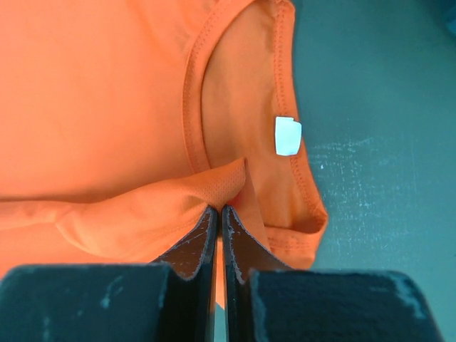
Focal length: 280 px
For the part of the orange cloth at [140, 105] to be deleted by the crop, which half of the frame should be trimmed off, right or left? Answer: left
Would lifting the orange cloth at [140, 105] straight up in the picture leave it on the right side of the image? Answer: no
